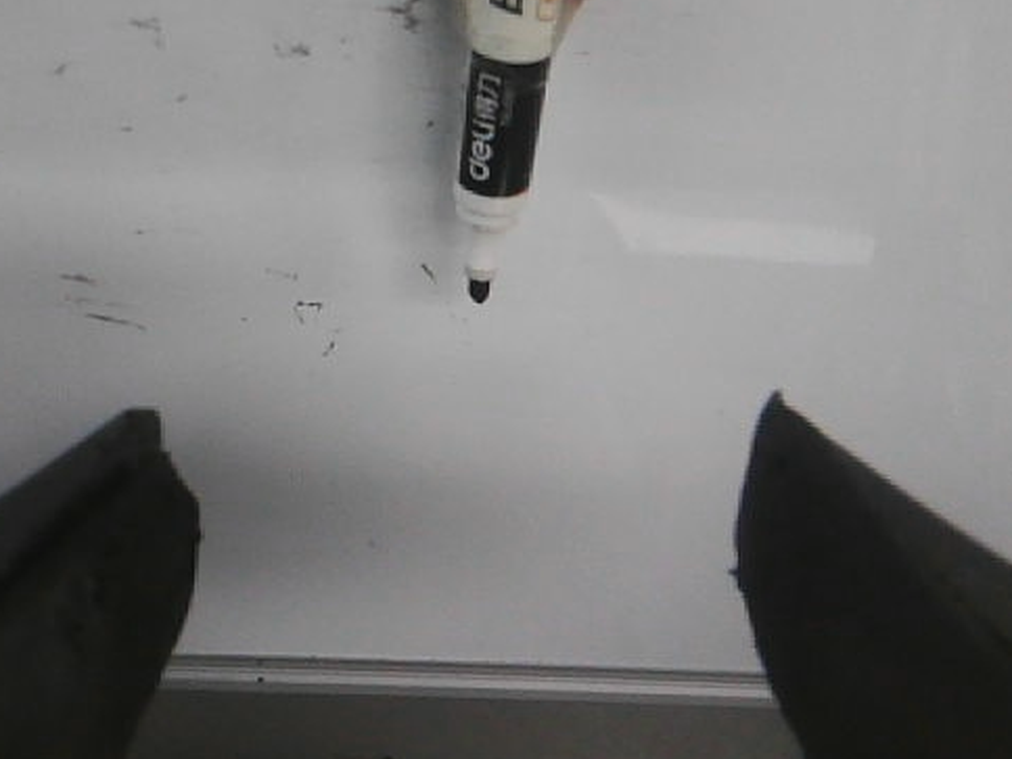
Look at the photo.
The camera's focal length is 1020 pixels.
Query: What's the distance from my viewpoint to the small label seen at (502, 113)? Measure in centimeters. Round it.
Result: 18cm
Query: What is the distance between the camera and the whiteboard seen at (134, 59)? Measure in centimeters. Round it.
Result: 20cm
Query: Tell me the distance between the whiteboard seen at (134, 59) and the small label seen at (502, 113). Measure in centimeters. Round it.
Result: 8cm
